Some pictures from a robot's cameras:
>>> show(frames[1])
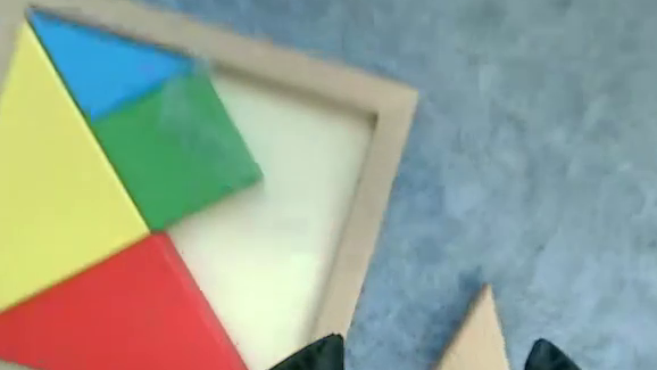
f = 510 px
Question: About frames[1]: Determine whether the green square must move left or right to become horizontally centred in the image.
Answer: right

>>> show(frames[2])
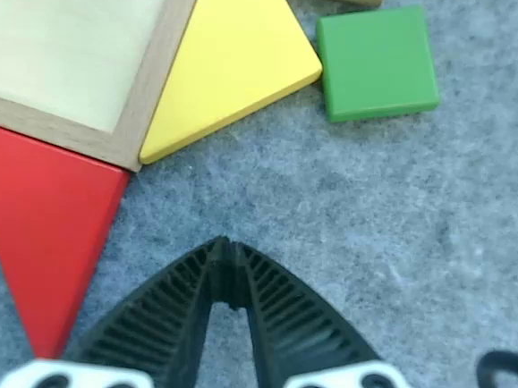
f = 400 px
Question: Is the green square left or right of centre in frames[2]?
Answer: right

